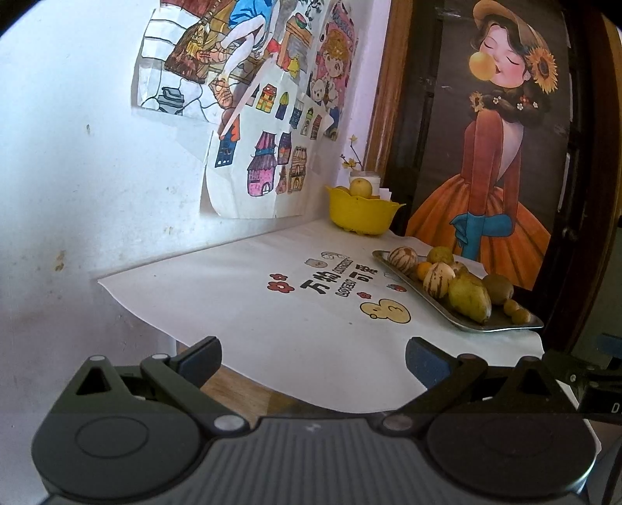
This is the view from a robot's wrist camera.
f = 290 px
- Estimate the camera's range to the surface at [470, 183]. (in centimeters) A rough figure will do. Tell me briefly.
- I'd say 92cm.
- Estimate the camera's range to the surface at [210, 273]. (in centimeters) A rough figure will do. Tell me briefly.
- I'd say 32cm.
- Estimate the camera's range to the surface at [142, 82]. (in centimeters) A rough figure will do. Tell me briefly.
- I'd say 20cm.
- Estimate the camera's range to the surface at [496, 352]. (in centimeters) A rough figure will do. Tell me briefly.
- I'd say 27cm.
